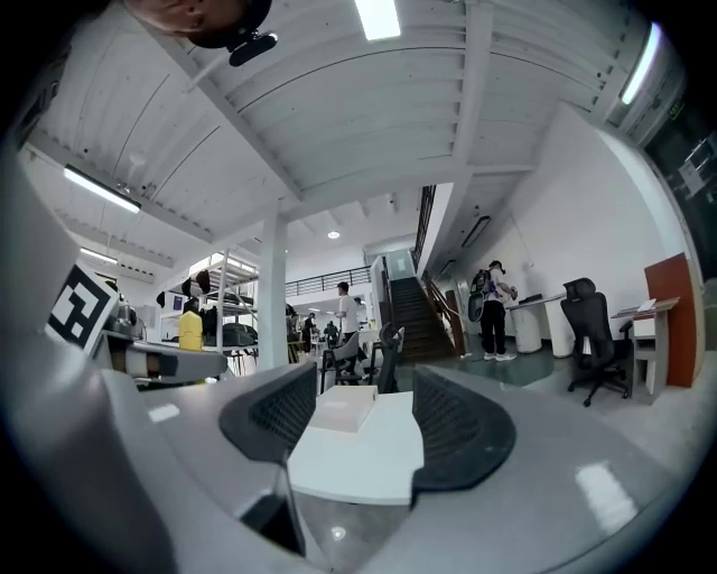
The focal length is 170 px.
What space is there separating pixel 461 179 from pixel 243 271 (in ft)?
9.11

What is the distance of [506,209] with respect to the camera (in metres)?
2.29

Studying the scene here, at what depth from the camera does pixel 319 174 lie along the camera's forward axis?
174.8cm

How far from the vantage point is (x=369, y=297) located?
648.1 cm

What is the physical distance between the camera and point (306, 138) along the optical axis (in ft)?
4.22

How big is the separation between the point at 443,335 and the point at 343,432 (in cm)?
354.6

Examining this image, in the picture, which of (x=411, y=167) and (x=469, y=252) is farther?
(x=469, y=252)

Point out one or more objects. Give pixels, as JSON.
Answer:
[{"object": "staircase", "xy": [424, 318]}]

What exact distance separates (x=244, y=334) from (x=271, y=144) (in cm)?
190.9

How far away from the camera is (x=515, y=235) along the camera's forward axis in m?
2.25

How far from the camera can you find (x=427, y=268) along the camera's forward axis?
15.784ft

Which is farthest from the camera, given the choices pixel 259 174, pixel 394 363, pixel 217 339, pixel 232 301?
pixel 232 301

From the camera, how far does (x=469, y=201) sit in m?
2.41

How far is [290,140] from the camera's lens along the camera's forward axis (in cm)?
127.3

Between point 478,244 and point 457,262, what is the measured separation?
152.0cm

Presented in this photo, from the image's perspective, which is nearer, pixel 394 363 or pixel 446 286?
pixel 394 363

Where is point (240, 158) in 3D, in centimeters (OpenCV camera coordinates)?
(-128.7, -129.5, 127.6)

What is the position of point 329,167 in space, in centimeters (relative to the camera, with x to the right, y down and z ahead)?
(-38.8, -131.4, 167.8)
